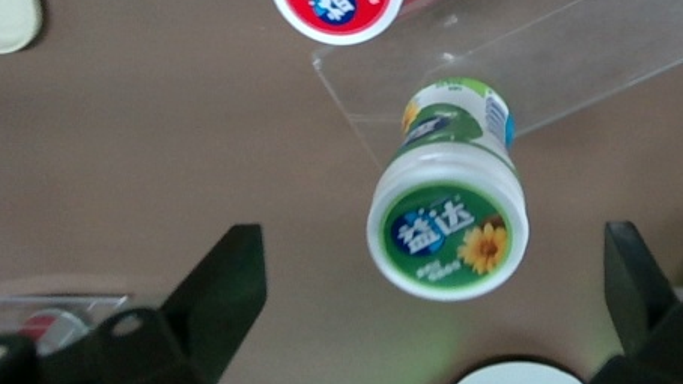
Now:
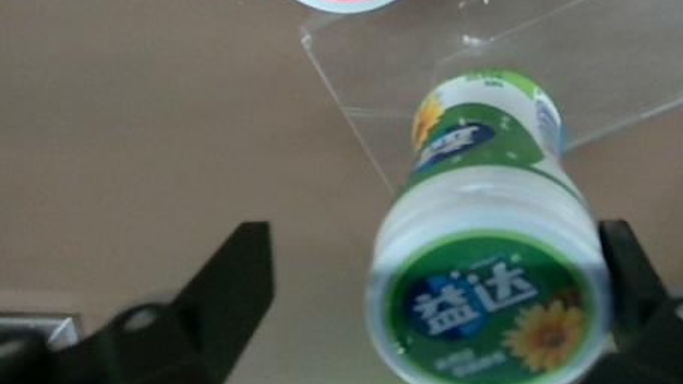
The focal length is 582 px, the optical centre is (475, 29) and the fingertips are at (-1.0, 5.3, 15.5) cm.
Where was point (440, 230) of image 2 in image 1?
[409, 184]
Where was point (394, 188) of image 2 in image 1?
[383, 167]
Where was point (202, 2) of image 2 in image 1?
[231, 29]
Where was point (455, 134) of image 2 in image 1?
[424, 125]
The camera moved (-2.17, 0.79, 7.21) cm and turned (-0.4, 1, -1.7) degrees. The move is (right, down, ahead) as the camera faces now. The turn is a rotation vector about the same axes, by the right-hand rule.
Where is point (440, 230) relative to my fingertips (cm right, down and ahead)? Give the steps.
Same point in image 1: (409, 184)
Lens distortion: small
With the camera's turn undone = (409, 184) rotated by (0.4, -1, 1.7) degrees = (394, 178)
Parallax in y = 178 - 230 = -52 px
Pixels from centre = 178 - 29 = 149 px
Depth = (focal length * move down - pixels from centre * move ahead) / parallax = (582 * 0.79 - 149 * 7.21) / (-52) = (459.78 - 1074.29) / (-52) = -614.51 / (-52) = 11.8 cm
Right of the camera = (x - centre x) * depth / focal length = (440 - 475) * 11.8 / 582 = -0.7 cm
Down from the camera = (y - centre y) * depth / focal length = (230 - 29) * 11.8 / 582 = 4.1 cm
Offset = (right, down, depth) - fingertips = (-0.7, 4.1, 11.8) - (-1.0, 5.3, 15.5) = (0.3, -1.2, -3.7) cm
Would the fingertips close on that exact spot? maybe
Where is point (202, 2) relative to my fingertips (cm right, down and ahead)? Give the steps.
Same point in image 1: (231, 29)
Lens distortion: small
With the camera's turn undone = (231, 29) rotated by (0.4, -1, 1.7) degrees = (219, 17)
Parallax in x = 219 - 202 = 17 px
Pixels from centre = 219 - 475 = -256 px
Depth = (focal length * move right - pixels from centre * move ahead) / parallax = (582 * (-2.17) - (-256) * 7.21) / 17 = (-1262.94 - (-1845.76)) / 17 = 582.82 / 17 = 34.3 cm
Right of the camera = (x - centre x) * depth / focal length = (202 - 475) * 34.3 / 582 = -16.1 cm
Down from the camera = (y - centre y) * depth / focal length = (2 - 29) * 34.3 / 582 = -1.6 cm
Offset = (right, down, depth) - fingertips = (-16.1, -1.6, 34.3) - (-1.0, 5.3, 15.5) = (-15.1, -6.9, 18.8) cm
Would the fingertips close on that exact spot? no
